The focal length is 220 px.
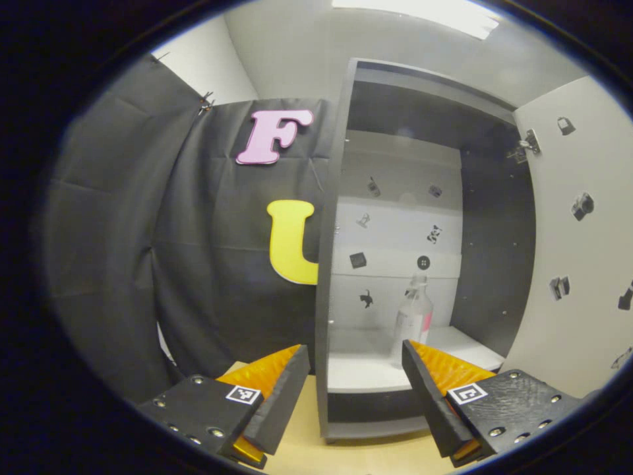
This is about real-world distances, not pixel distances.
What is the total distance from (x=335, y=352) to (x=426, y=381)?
37.1cm

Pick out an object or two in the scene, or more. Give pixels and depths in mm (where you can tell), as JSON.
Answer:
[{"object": "bottle", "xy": [413, 316], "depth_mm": 299}, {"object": "cabinet door", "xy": [593, 237]}]

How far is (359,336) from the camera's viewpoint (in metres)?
0.476

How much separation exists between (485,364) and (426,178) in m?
0.583

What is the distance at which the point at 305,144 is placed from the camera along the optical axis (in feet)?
2.637

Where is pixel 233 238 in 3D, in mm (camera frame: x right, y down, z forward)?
(-305, 3, 731)

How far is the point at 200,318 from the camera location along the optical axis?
694 mm

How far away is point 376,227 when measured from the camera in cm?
53.6

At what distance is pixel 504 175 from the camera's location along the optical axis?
1.044 feet

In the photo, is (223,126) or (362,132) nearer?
(362,132)

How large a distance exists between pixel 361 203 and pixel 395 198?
0.101m

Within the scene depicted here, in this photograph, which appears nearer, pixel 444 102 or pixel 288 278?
pixel 444 102

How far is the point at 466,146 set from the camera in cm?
47.4

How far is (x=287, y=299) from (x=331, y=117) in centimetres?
88.8

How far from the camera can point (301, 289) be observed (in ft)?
2.262

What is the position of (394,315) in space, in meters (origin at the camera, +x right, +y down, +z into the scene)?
(0.205, 0.242, 0.510)

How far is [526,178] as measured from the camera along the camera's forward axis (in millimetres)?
245

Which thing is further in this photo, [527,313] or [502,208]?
[502,208]
